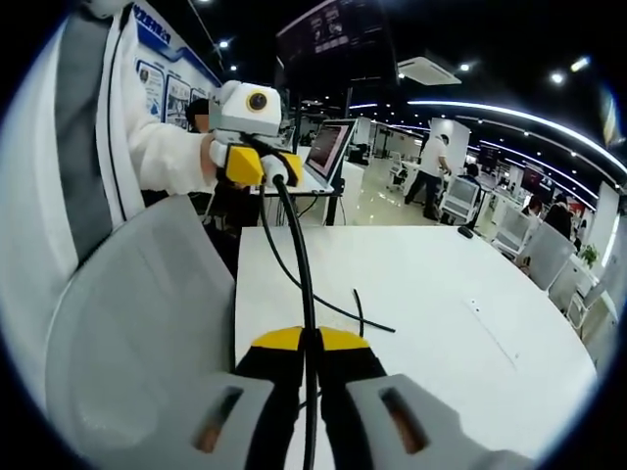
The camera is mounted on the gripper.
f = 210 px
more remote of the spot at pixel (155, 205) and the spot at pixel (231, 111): spot at pixel (155, 205)
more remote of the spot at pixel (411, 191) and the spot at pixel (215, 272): spot at pixel (411, 191)
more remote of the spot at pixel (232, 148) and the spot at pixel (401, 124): spot at pixel (401, 124)
